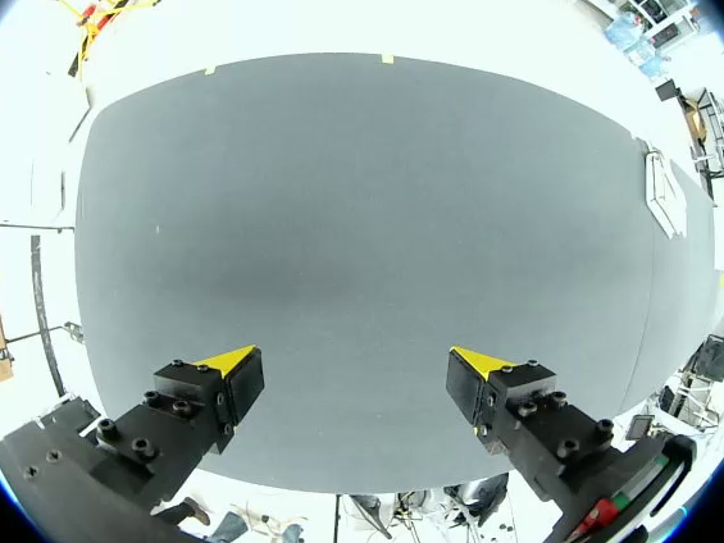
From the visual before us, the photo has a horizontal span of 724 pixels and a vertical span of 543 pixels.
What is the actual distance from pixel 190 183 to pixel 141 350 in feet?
0.913

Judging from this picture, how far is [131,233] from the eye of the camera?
303 mm

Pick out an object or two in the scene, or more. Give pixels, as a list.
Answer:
- bag (664, 191)

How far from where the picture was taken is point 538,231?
317 millimetres

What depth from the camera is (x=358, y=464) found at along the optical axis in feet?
1.106

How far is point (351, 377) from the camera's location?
0.325m

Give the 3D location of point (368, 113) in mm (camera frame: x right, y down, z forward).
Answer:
(9, -199, 300)

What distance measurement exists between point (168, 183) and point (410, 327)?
38.5cm

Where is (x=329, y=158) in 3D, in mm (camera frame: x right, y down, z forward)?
(-38, -136, 304)

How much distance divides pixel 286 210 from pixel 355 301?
0.445 ft

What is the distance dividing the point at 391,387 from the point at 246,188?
1.022 feet

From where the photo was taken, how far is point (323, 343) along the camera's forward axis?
12.65 inches

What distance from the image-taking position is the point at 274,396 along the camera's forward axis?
1.069 ft

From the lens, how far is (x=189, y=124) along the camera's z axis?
293mm

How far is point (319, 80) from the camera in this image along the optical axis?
0.294 m
